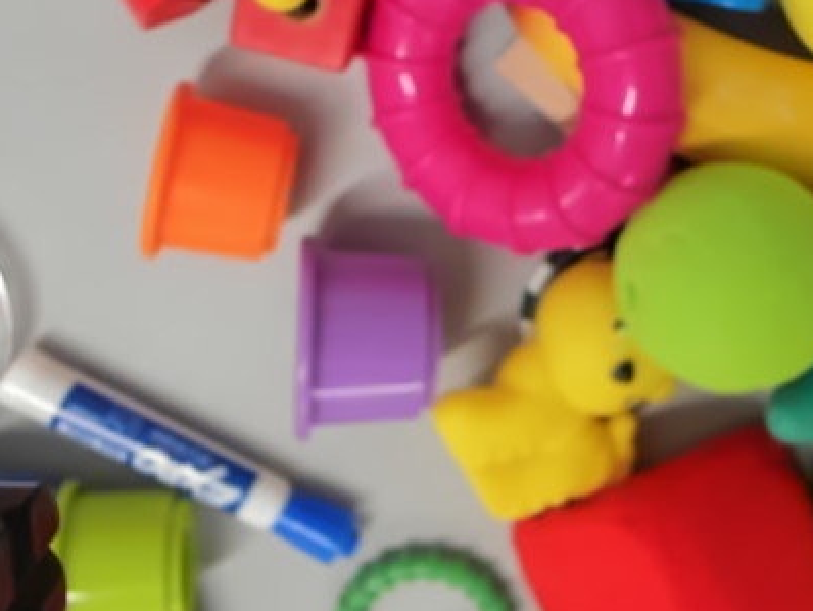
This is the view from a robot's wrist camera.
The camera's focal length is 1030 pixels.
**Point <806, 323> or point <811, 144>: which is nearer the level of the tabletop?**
point <811, 144>

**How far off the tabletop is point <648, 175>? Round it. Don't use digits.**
five centimetres

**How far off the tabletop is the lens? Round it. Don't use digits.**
thirty-one centimetres

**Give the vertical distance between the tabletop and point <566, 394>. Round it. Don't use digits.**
three centimetres

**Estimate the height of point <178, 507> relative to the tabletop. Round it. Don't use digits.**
two centimetres

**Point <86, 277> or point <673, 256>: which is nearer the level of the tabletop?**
point <86, 277>

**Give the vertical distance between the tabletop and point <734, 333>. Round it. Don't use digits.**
seven centimetres

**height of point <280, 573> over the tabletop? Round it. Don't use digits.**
zero centimetres

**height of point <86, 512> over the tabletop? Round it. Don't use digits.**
three centimetres

